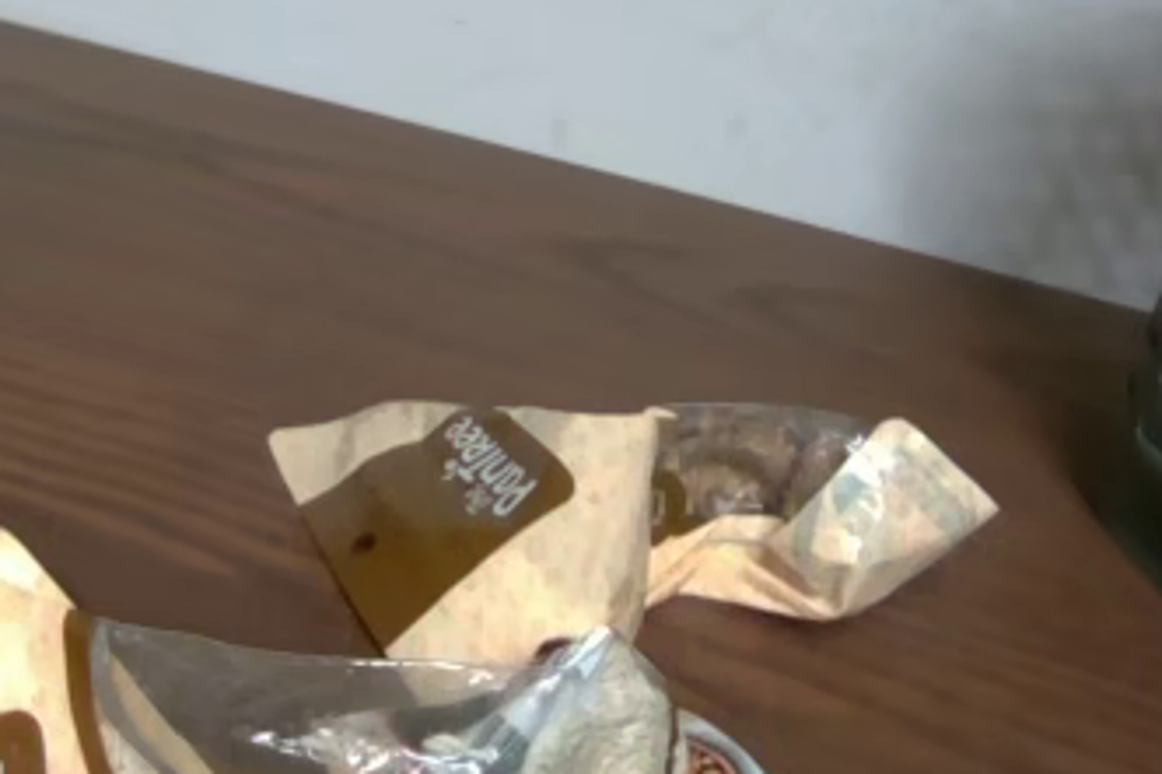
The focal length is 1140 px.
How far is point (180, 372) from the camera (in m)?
0.40
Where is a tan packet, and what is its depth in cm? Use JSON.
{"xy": [516, 527], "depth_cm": 29.7}
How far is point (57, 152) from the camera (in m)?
0.51
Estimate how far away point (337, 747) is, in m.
0.22
